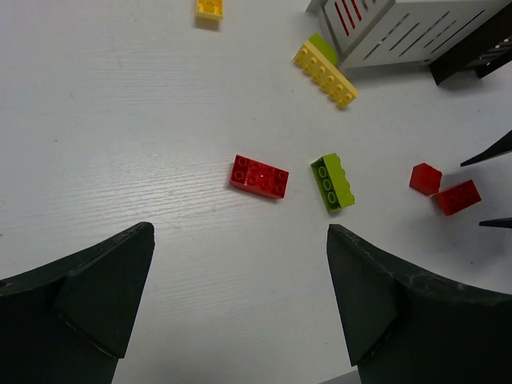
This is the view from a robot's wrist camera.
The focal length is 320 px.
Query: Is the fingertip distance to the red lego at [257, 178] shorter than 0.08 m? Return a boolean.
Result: False
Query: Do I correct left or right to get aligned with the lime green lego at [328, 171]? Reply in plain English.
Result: It's right for the lime green lego at [328, 171].
